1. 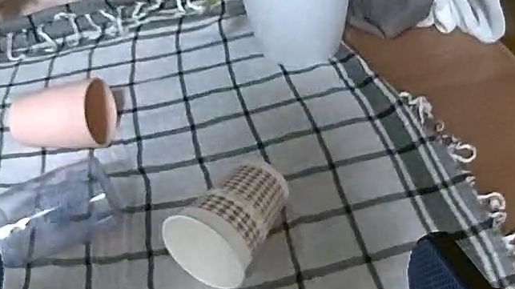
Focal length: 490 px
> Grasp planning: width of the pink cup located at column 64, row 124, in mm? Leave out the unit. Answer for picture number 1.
70
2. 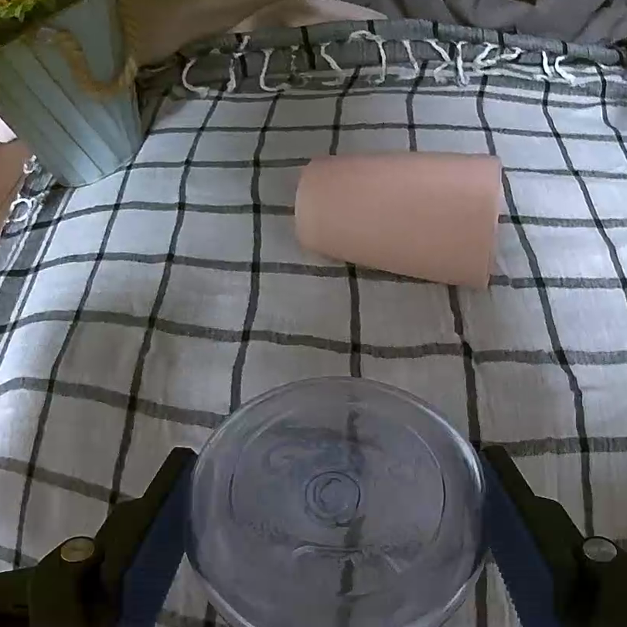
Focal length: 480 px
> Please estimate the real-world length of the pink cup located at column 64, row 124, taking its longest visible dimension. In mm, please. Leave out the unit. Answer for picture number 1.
132
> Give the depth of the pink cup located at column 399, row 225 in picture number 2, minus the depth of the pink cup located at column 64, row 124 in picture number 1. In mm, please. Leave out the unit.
-259
